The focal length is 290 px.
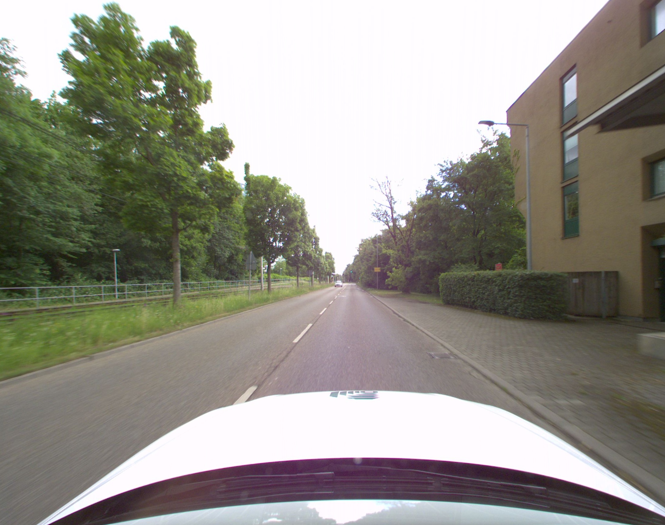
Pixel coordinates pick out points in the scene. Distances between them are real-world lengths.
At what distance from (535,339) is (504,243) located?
1466 centimetres

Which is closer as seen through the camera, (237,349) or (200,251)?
(237,349)

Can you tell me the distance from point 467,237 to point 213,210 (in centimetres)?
2138

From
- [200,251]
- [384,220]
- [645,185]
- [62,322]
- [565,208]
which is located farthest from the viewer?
[200,251]

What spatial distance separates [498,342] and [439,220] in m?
18.5

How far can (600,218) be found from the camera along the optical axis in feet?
39.9

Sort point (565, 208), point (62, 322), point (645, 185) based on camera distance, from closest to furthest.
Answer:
point (62, 322) → point (645, 185) → point (565, 208)

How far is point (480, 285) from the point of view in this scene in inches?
508

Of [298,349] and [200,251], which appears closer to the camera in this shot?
[298,349]

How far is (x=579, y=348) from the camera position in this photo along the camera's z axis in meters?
5.83

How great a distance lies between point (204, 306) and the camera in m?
12.0

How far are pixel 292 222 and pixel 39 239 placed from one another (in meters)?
15.7

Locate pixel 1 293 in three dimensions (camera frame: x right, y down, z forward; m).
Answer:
(-18.88, 1.80, 17.93)

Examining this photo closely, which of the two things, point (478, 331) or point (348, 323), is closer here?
point (478, 331)

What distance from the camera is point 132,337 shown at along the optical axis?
7730 mm

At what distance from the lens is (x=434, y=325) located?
952 centimetres

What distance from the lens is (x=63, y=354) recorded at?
604cm

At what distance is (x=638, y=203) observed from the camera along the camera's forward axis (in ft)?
34.4

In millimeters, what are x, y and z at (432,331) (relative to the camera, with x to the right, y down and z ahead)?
(2957, 2000, 8364)

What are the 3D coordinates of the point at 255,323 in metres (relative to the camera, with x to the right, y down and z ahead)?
(-2.74, 2.19, 10.67)

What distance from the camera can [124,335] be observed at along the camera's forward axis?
7.58 metres

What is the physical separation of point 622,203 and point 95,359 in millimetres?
17359

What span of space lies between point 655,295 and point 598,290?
161 centimetres
